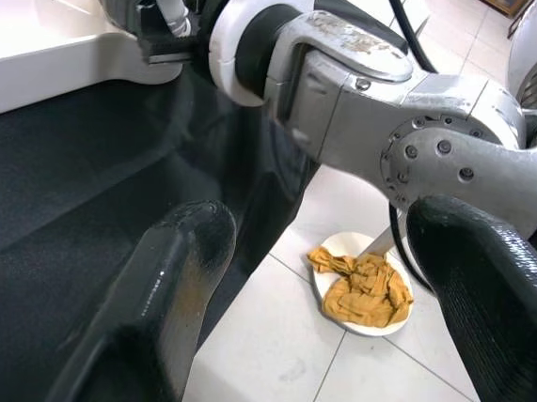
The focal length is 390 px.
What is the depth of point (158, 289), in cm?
6.1
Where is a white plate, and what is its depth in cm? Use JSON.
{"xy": [347, 242], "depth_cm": 95.5}
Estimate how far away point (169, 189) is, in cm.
19.9
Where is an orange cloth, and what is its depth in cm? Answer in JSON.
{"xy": [371, 296], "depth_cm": 88.7}
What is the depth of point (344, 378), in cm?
82.1
